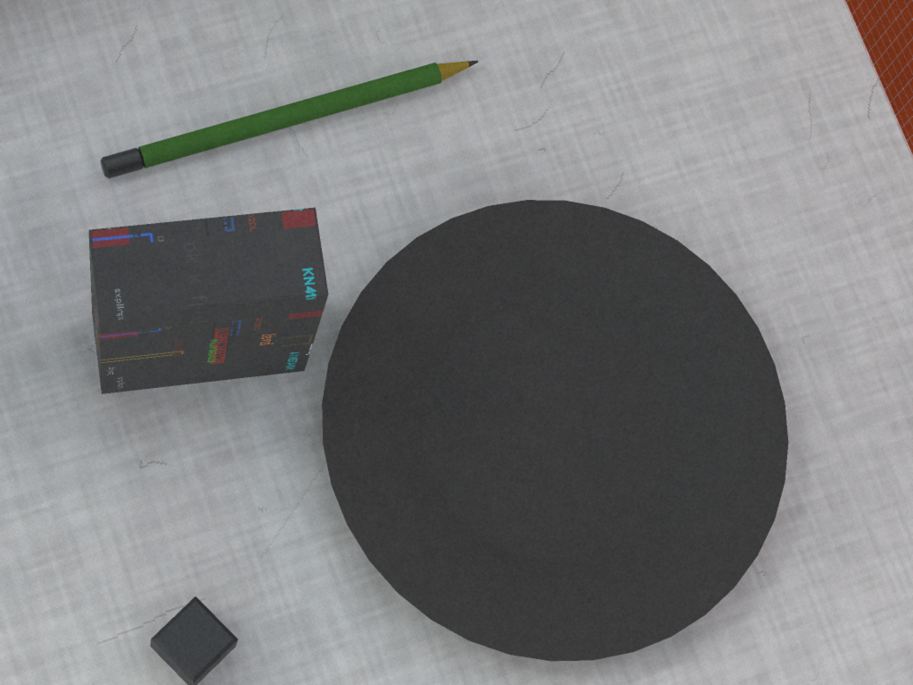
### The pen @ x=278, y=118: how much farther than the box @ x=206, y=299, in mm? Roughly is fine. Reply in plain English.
That's about 113 mm.

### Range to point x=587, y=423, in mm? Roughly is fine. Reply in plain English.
Somewhere near 762 mm.

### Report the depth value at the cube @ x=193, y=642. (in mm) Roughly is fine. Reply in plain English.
Roughly 701 mm.

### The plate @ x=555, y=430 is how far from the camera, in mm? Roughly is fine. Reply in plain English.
I'd say 759 mm.

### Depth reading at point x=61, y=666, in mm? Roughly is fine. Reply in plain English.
It's roughly 713 mm from the lens.

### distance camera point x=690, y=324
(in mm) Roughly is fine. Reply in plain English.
Estimated at 771 mm.

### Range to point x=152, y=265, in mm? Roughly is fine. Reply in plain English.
660 mm.

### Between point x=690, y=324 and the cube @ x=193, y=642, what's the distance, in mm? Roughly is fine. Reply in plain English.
Straight line: 216 mm.

